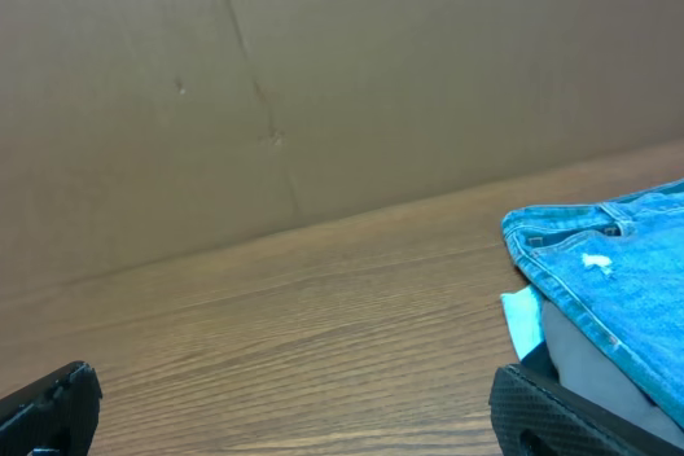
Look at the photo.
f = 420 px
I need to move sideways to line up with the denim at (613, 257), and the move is twenty-five centimetres right.
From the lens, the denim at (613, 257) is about thirty-three centimetres away.
